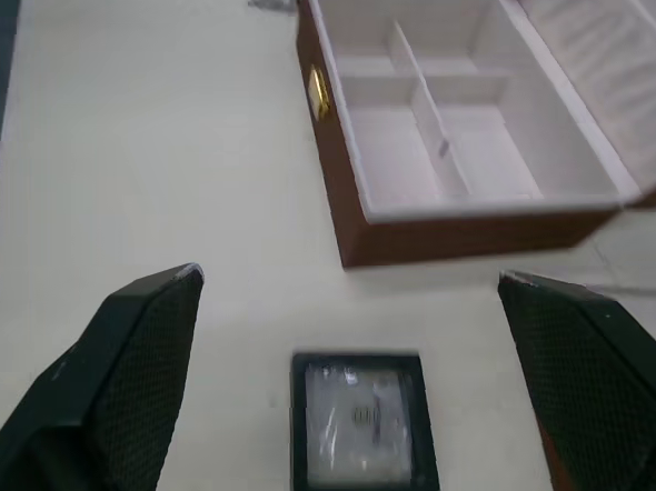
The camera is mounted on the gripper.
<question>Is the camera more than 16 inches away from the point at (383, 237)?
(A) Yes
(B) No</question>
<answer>B</answer>
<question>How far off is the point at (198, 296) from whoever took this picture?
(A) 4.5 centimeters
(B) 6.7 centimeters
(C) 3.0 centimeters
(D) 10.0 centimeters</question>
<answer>D</answer>
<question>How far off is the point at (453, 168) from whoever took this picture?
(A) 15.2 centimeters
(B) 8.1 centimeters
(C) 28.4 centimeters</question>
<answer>C</answer>
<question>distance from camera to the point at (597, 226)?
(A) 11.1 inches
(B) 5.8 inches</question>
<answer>A</answer>
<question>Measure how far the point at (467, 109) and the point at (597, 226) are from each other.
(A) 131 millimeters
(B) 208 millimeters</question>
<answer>A</answer>
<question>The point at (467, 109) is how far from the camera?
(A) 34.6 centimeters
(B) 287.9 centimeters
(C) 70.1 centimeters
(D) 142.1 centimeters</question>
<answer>A</answer>
